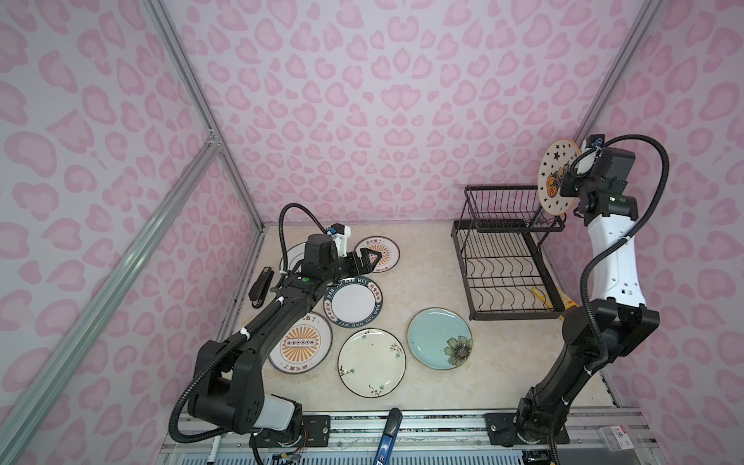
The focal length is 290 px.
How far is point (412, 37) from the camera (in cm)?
77.4
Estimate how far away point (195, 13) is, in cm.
72.1
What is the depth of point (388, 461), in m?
0.708
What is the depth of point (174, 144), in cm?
78.3
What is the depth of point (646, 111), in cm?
75.2
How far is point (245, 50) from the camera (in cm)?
78.5
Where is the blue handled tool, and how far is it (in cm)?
(384, 452), 68.6 cm
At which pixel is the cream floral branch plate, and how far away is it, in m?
(372, 363), 0.855 m
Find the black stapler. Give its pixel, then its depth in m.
(266, 275), 1.038 m
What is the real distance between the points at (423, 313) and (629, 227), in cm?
57.8
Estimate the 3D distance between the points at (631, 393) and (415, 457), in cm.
62.8
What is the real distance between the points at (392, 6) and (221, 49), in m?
0.467
